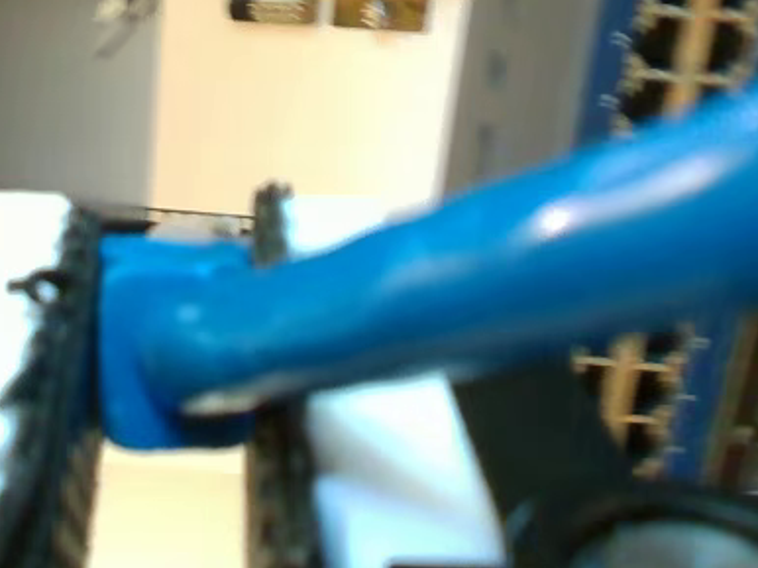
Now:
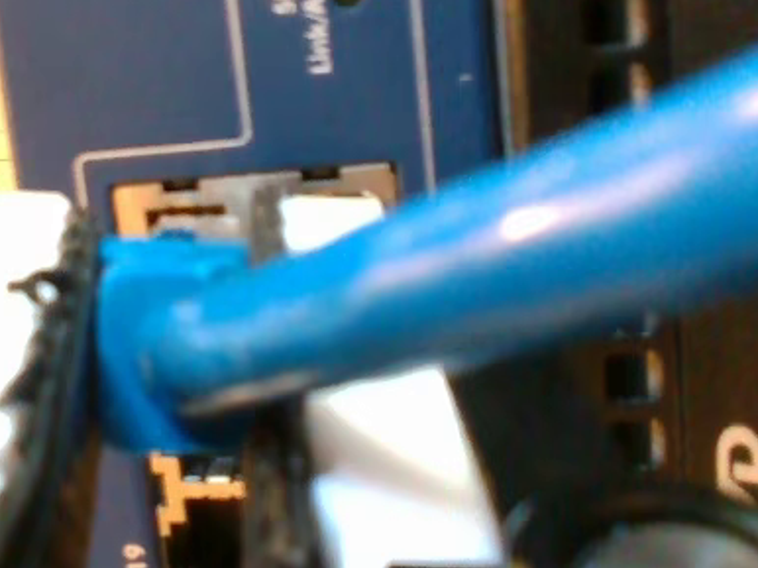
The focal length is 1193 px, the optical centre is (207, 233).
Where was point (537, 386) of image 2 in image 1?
on the gripper
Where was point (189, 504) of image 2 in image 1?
out of view
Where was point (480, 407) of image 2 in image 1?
on the gripper
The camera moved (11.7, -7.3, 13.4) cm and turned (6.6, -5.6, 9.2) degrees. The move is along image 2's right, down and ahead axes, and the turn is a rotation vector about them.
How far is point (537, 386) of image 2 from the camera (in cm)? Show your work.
Match in image 1: it moves with the camera, so can't triangulate
Depth by eye ≈ 7.9 cm
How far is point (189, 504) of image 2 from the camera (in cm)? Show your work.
Match in image 1: out of view, so can't triangulate
Depth by eye ≈ 11.7 cm
